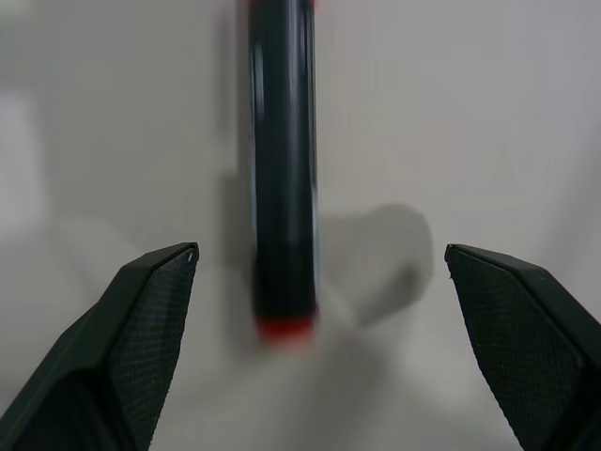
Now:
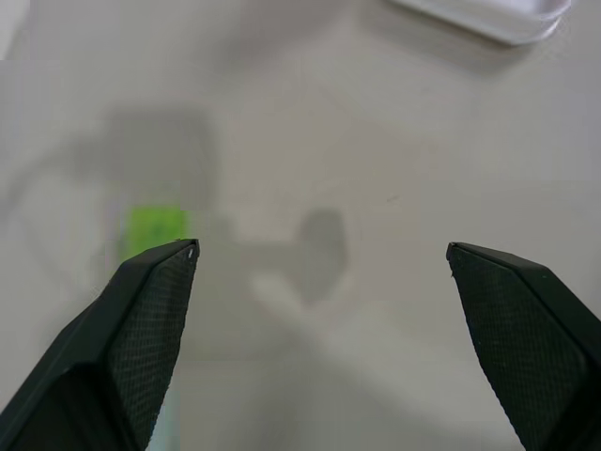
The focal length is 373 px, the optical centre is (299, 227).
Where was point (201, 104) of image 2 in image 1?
out of view
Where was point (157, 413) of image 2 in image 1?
on the gripper
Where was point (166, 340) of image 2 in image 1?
on the gripper
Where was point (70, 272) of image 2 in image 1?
out of view
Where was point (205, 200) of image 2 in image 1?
out of view
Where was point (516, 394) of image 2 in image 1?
on the gripper
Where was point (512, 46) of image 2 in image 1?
out of view
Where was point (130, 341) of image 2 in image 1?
on the gripper
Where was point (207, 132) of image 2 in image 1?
out of view
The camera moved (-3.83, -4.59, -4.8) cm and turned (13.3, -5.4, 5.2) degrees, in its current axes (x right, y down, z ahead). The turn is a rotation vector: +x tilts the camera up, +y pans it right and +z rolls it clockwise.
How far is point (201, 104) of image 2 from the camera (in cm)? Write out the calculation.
Same point in image 1: out of view, so can't triangulate
Depth ≈ 19.8 cm
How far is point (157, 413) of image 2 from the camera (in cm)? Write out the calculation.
Same point in image 1: it moves with the camera, so can't triangulate
Depth ≈ 7.3 cm
